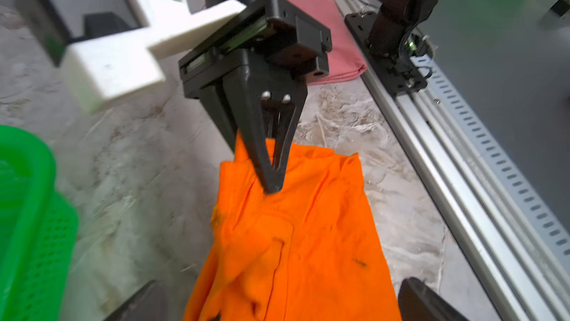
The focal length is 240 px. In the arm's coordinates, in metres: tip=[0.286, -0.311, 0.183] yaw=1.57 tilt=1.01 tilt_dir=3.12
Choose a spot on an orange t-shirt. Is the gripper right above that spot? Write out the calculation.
Orange t-shirt: at (302, 297)
Where the gripper would land: (280, 298)
Error right in the image ≈ 0.022 m
Error up in the image ≈ 0.001 m
Image right, in the arm's axes = (cos(yaw), sin(yaw)) = (cos(1.57), sin(1.57)) = (0.001, 1.000)
Image up, in the arm's axes = (-sin(yaw), cos(yaw)) = (-1.000, 0.001)
Move = error right × image right + error up × image up = 0.022 × (0.001, 1.000) + 0.001 × (-1.000, 0.001) = (-0.001, 0.022) m
New position = tip + move = (0.286, -0.311) + (-0.001, 0.022) = (0.285, -0.289) m
Distance to move = √((-0.001)² + 0.022²) = 0.022 m
Lined up (within 0.02 m)? 0.022 ≥ 0.02, so no
